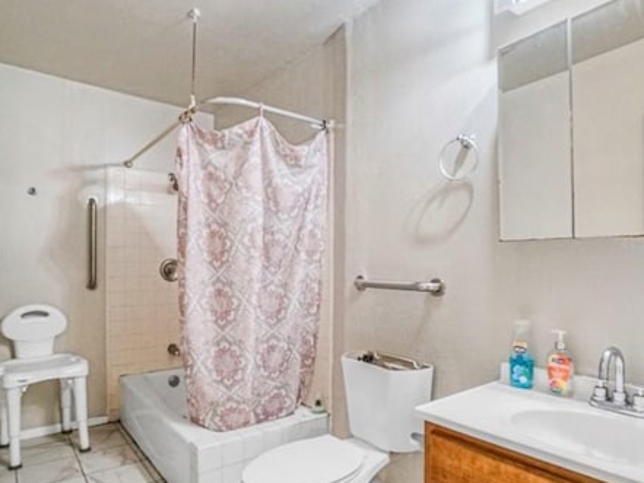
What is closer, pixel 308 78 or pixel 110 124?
pixel 308 78

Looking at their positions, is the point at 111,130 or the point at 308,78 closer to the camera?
the point at 308,78

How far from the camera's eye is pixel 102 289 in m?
3.27

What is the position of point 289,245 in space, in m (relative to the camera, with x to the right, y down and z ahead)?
(-0.16, 0.03, 2.31)

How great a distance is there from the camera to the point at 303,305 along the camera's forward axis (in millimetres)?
2351

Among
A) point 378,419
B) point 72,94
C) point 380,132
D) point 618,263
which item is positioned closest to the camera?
point 618,263

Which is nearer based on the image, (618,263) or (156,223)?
(618,263)

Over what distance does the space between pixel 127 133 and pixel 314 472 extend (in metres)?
2.85

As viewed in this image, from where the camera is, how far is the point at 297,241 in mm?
2326

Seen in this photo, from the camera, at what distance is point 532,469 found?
999mm

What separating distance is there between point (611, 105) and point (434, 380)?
1160 millimetres

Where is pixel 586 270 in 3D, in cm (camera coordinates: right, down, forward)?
(83, 9, 137)

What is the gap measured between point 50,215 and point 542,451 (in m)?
3.23

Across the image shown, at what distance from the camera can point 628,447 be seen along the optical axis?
1.14 metres

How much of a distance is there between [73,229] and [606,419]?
3.25 meters

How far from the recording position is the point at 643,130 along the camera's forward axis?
4.05ft

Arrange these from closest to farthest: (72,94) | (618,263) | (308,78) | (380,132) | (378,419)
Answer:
1. (618,263)
2. (378,419)
3. (380,132)
4. (308,78)
5. (72,94)

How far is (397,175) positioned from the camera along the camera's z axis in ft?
6.64

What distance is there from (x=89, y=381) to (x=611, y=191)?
10.9 feet

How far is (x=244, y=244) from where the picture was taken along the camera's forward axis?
7.10 ft

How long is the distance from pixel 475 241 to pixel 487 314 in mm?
279

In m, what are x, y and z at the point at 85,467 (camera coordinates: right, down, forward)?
(-1.33, 1.28, 2.52)

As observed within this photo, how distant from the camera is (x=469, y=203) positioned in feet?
5.62
